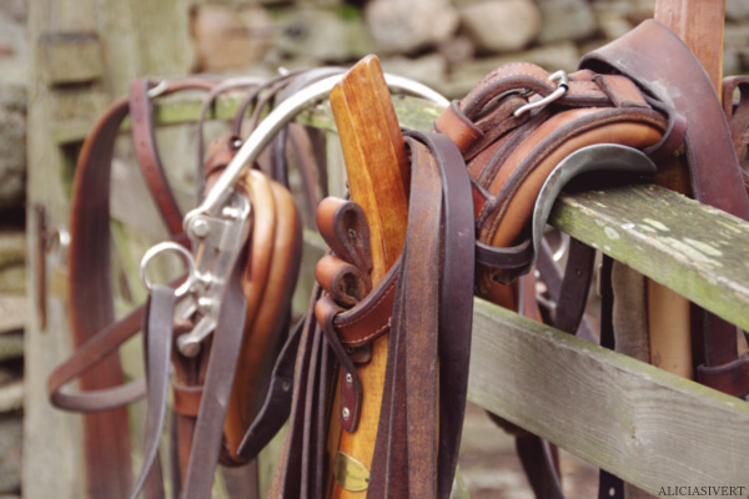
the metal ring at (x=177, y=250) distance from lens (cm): 103.8
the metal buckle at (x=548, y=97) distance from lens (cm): 79.2
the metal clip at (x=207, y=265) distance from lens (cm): 106.2
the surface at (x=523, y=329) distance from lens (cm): 88.8
